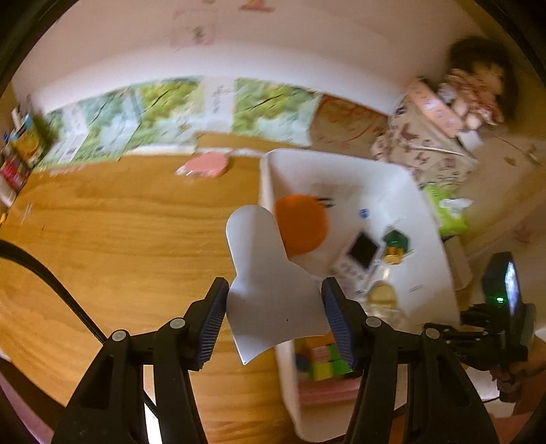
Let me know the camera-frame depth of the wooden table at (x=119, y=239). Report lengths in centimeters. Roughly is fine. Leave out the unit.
23
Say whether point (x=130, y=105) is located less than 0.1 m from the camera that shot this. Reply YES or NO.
NO
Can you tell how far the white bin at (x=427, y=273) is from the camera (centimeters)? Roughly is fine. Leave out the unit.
24
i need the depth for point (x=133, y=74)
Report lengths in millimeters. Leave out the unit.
235
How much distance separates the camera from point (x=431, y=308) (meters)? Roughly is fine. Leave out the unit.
0.23
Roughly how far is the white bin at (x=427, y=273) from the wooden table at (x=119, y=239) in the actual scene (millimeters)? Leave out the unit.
442
